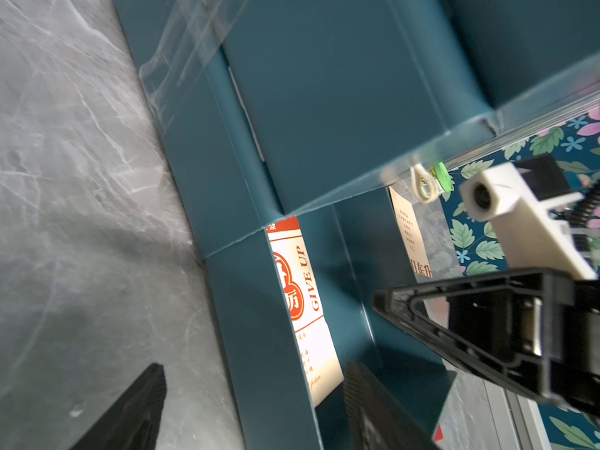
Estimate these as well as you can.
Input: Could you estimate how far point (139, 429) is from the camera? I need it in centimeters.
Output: 6.6 cm
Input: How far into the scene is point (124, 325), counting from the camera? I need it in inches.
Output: 4.7 in
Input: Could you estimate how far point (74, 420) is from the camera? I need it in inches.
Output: 3.7 in
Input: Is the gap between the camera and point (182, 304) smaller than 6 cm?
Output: no
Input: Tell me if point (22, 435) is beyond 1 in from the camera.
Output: yes
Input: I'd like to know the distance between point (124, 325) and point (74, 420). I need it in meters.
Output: 0.039 m
